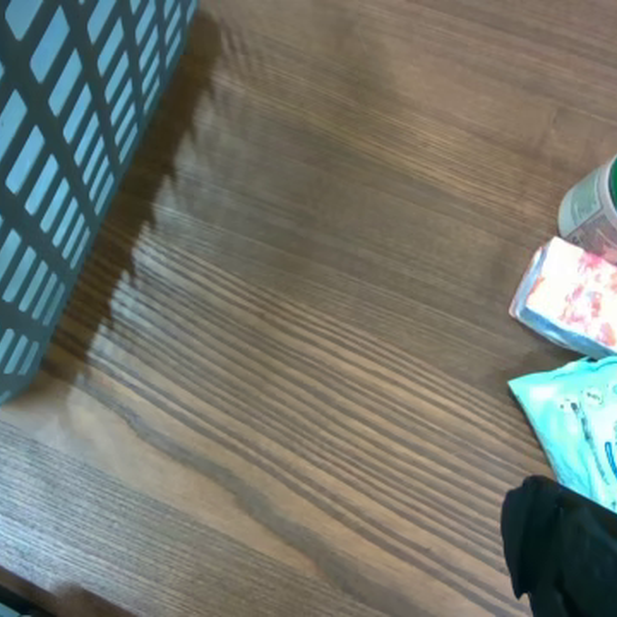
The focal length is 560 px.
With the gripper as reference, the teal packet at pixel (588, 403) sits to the right.
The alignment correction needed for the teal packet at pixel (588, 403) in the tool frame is 202mm right and 122mm down.
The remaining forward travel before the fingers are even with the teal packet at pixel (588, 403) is 200mm.
